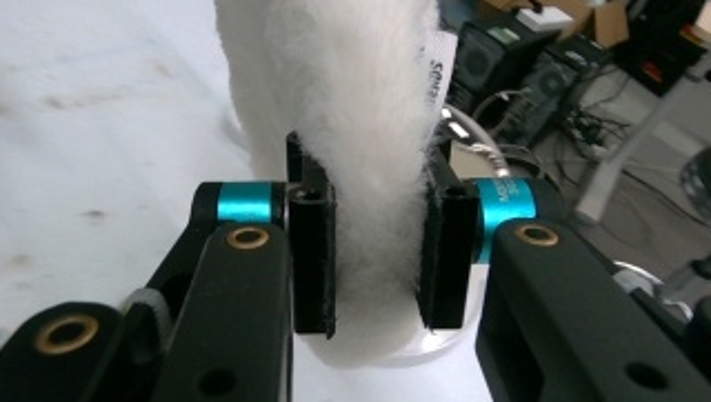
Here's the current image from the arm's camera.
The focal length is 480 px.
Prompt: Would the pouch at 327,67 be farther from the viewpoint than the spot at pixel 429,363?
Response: no

